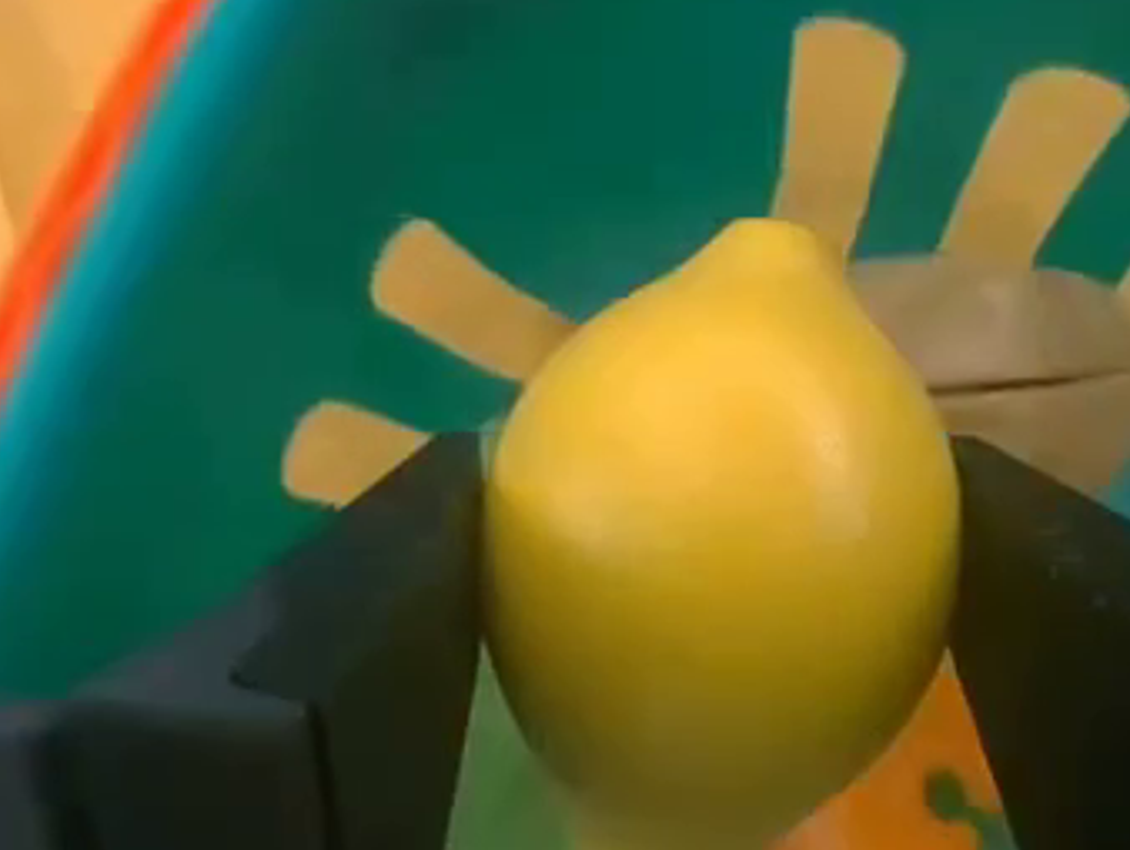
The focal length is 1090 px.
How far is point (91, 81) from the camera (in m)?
0.213
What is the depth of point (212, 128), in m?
0.107
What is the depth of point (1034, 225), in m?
0.151
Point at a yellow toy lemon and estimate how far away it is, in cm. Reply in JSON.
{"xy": [723, 483], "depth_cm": 8.3}
